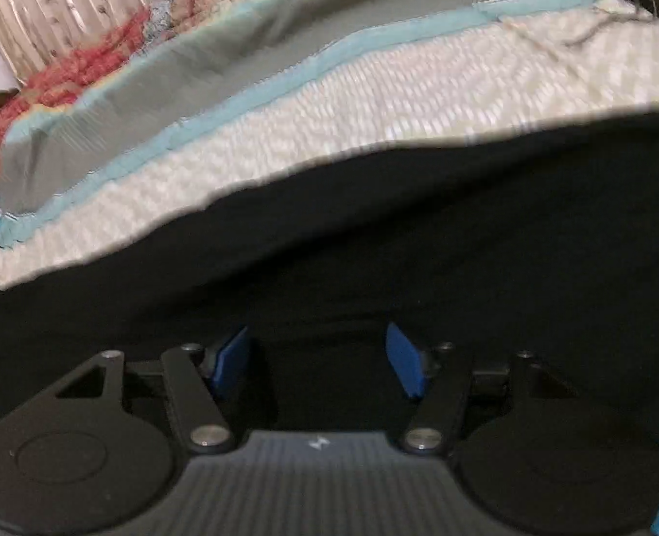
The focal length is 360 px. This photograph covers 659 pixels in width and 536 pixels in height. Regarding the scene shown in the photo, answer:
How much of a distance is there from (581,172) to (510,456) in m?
0.17

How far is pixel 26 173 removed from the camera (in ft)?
2.06

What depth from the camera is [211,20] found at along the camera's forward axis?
1.793ft

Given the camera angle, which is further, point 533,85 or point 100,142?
point 100,142

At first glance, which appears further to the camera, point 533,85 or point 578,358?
point 533,85

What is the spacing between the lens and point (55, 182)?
0.62 m

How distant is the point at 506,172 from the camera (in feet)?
0.52

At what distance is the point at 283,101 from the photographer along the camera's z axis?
0.38 m

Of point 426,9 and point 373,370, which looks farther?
point 426,9

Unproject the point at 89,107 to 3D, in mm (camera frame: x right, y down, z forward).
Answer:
(-533, -350, 625)

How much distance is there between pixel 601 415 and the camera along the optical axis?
0.180ft

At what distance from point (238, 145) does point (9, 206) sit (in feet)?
2.49

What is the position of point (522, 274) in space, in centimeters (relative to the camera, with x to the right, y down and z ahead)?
(7.9, 0.3, 13.5)

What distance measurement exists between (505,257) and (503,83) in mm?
178

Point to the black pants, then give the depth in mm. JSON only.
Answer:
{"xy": [422, 235], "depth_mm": 161}

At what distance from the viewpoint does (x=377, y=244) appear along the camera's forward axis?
166 mm

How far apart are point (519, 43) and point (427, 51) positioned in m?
0.10

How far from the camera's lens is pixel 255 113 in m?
0.40
